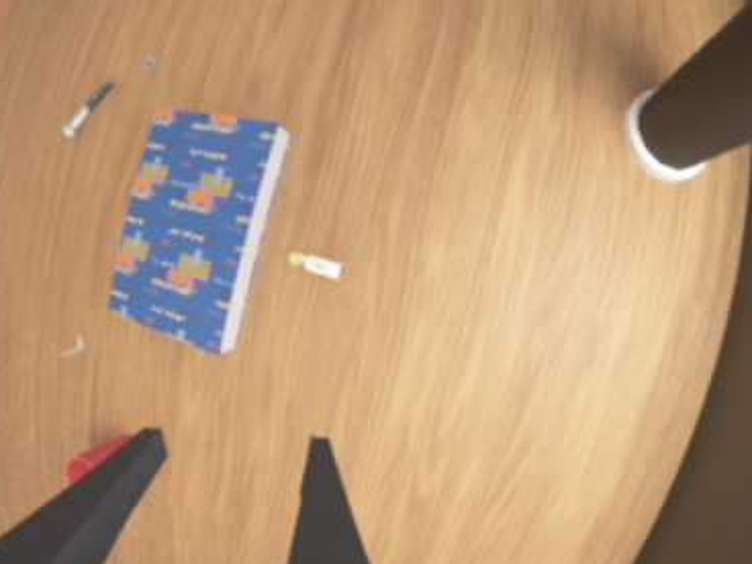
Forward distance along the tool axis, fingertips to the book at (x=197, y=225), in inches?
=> 12.2 in
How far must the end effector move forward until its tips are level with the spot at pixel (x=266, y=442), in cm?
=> 28.1 cm
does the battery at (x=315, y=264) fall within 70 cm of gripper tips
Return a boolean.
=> true
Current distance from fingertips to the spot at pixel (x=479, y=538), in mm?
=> 377 mm
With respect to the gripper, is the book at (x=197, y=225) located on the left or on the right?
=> left
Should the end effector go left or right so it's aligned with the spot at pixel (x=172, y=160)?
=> left
